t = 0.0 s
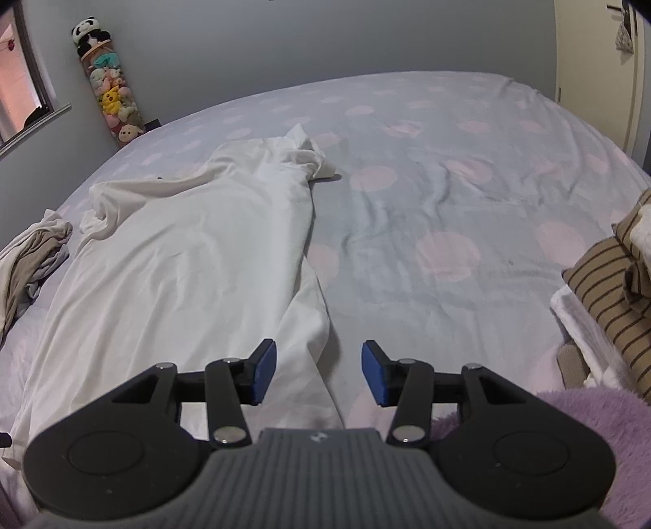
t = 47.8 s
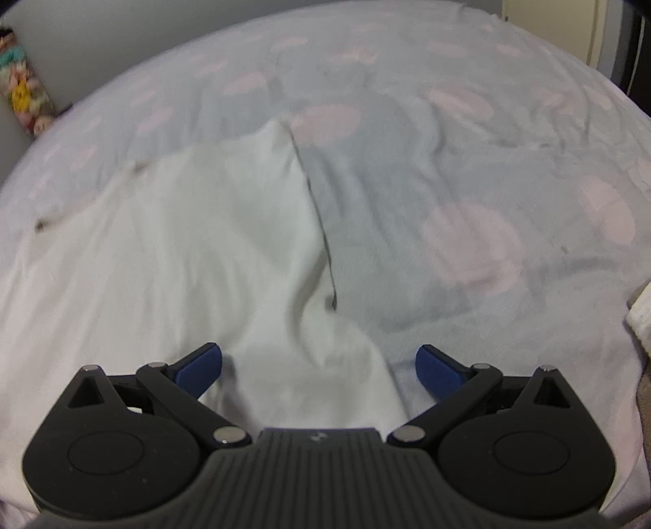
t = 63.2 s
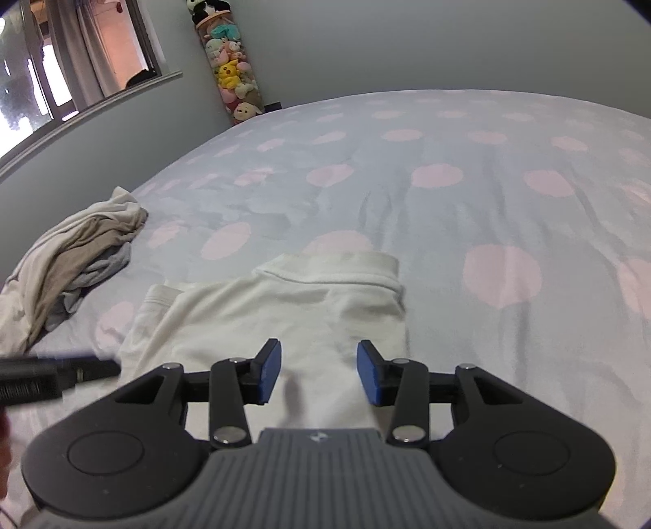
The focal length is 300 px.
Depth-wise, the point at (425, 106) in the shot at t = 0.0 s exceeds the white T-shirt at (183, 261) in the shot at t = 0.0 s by 28.0 centimeters.
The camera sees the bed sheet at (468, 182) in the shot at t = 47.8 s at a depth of 20.4 centimeters.
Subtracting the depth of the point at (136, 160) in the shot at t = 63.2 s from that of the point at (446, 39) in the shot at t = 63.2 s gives -26.8 centimeters.
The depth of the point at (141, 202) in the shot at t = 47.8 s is 23.6 centimeters.
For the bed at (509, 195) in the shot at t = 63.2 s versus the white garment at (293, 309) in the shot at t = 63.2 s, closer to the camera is the white garment.
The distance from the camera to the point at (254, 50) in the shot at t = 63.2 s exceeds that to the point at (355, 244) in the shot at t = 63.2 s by 149.1 centimeters.
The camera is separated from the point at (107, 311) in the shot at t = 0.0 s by 31.6 centimeters.
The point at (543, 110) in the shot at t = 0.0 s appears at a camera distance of 56.9 centimeters.
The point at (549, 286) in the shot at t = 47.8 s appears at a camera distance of 15.3 centimeters.
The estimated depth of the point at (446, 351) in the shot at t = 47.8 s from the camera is 14.9 centimeters.
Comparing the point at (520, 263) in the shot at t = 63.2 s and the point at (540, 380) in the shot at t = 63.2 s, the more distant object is the point at (520, 263) in the shot at t = 63.2 s.
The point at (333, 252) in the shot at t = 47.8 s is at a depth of 18.3 centimeters.
